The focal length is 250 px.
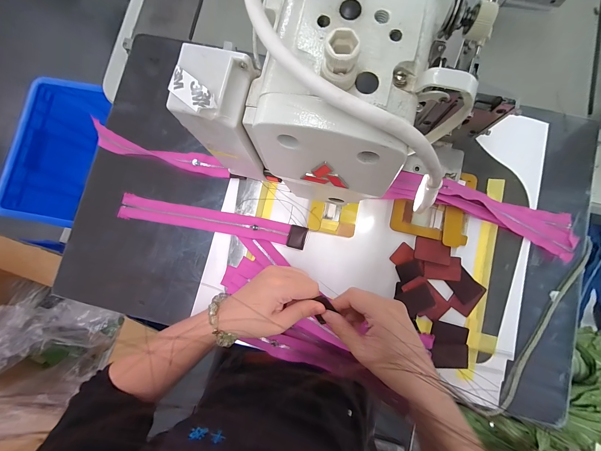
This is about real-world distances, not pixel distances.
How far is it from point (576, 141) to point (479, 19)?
397mm

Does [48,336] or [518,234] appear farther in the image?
[48,336]

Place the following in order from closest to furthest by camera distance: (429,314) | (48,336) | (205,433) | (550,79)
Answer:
(205,433) → (429,314) → (550,79) → (48,336)

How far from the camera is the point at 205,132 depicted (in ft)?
0.571

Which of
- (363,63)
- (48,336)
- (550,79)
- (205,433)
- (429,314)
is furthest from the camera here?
(48,336)

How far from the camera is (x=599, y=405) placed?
523 mm

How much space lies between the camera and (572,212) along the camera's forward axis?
382 millimetres

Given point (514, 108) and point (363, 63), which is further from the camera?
point (514, 108)

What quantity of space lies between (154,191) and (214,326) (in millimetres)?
259

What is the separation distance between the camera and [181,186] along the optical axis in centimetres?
40.9

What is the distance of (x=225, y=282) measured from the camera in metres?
0.384

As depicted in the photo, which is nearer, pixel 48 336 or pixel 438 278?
pixel 438 278

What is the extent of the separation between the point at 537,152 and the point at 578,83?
0.143m

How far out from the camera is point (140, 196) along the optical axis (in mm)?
412

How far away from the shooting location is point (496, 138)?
402mm

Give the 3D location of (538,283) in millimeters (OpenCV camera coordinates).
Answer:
(348, 85, 371)

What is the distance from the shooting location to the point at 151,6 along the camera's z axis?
0.453 meters

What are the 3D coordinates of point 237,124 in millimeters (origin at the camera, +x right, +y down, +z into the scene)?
(-40, -65, 163)

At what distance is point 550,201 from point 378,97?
41.5 cm

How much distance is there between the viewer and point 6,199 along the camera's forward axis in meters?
0.622

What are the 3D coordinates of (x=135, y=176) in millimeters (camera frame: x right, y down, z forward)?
(-262, -78, 402)

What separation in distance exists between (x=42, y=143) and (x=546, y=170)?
1098 mm
